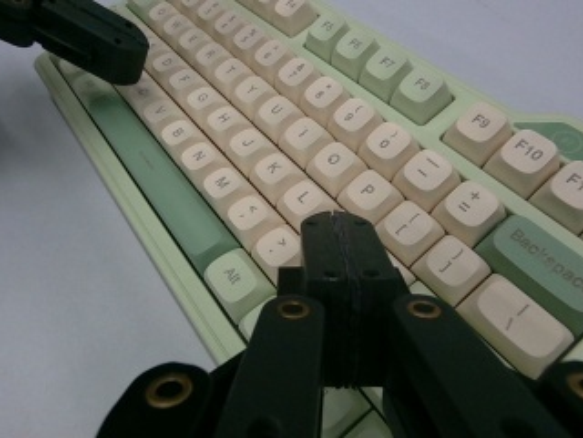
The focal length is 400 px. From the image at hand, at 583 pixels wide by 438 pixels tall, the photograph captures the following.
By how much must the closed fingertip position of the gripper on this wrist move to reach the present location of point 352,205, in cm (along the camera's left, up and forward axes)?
(-1.1, 1.1, 3.0)

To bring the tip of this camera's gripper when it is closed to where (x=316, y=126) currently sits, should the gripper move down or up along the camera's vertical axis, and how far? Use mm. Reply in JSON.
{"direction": "up", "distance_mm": 44}

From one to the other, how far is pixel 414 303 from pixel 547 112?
0.541 ft

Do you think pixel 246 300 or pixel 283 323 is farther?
pixel 246 300

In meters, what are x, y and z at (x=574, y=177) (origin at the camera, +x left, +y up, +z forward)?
(-0.089, 0.013, 0.122)

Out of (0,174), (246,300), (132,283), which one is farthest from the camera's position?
(0,174)

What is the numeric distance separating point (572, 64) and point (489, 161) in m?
0.109

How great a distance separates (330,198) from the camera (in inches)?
5.81

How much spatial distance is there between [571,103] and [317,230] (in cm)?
16.4

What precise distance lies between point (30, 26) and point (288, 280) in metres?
0.159

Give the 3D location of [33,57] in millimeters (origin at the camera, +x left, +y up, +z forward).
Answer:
(184, 115, 284)

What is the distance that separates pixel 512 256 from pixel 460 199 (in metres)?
0.024

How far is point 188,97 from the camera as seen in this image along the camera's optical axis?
7.32 inches

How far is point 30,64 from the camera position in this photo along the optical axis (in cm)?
27.9

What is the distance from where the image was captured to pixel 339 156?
151mm

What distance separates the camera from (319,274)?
0.251 feet

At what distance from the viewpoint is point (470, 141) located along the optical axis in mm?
139

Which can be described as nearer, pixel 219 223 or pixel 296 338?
pixel 296 338

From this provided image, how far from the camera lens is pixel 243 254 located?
143mm

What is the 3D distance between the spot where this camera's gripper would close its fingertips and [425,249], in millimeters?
37

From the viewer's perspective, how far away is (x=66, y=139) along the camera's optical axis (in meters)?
0.232

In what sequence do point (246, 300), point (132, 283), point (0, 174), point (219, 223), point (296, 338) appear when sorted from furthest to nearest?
point (0, 174)
point (132, 283)
point (219, 223)
point (246, 300)
point (296, 338)

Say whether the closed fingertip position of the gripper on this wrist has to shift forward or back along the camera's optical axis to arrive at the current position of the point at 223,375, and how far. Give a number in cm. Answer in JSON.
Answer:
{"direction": "back", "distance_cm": 5.2}

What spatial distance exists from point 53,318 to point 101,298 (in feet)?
0.072

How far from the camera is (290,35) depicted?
0.198 meters

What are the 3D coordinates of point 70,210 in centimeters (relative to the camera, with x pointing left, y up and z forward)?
(11.3, 0.4, 20.3)

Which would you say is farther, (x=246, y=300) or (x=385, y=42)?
(x=385, y=42)
